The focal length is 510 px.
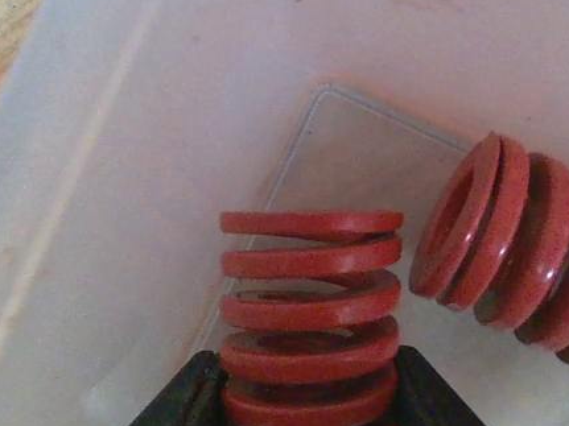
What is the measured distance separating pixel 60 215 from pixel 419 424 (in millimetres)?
82

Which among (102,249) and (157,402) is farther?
(102,249)

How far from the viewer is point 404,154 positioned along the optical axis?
0.334 ft

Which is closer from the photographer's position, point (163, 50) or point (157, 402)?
point (157, 402)

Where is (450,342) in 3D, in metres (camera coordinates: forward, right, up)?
(0.101, 0.033, -0.026)

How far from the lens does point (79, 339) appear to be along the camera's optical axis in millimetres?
109

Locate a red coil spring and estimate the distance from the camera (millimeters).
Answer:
(309,273), 77 millimeters

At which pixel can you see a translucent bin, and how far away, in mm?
[85, 213], 109 mm

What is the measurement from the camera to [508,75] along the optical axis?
10.0 cm

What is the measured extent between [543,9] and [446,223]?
51 mm

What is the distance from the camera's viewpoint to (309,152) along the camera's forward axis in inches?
4.09

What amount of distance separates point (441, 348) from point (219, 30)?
3.09 inches

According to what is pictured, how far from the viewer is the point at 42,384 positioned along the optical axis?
0.110 m

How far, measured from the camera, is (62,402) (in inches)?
4.34

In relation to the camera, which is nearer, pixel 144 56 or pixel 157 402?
pixel 157 402

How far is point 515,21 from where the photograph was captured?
99 millimetres

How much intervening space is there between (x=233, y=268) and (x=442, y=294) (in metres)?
0.033

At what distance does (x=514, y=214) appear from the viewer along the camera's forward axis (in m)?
0.071

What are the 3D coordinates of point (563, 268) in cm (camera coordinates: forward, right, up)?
(7.1, 3.9, -0.8)
